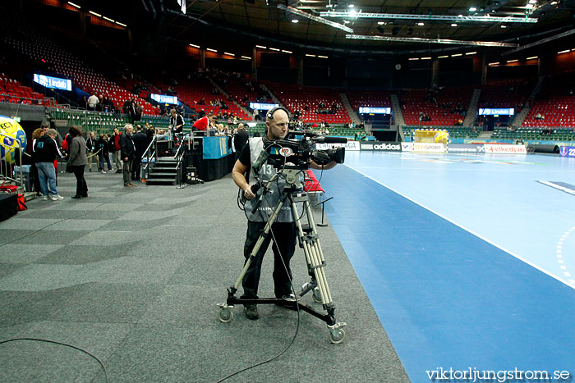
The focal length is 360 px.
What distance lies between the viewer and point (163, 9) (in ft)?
89.9

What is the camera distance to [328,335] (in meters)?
2.98

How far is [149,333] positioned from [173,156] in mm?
11580

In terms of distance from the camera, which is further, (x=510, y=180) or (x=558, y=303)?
(x=510, y=180)

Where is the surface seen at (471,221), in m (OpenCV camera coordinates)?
(3.47, 0.56, 6.79)

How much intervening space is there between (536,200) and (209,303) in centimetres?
885

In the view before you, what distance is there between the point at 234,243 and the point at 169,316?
2260 millimetres

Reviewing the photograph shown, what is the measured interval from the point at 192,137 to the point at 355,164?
30.8ft

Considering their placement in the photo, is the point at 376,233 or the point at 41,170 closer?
the point at 376,233

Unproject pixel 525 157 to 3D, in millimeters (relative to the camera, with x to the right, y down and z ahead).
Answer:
(16309, -2366, 24766)

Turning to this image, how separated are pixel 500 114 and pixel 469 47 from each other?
820 cm

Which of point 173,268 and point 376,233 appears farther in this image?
point 376,233

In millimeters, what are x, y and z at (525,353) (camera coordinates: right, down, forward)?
(1814, 1234, 2754)

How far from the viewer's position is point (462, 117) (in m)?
40.6

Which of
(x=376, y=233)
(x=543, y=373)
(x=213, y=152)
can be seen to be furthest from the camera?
(x=213, y=152)

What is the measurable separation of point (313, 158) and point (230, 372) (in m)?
1.73

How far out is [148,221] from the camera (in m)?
6.95

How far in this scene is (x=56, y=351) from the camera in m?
2.71

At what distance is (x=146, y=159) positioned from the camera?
13.1m

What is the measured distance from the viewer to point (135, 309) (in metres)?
3.38

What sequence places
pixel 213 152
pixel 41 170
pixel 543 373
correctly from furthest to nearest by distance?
pixel 213 152
pixel 41 170
pixel 543 373

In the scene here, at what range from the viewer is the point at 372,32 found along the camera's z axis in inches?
1361

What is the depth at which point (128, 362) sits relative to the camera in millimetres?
2562
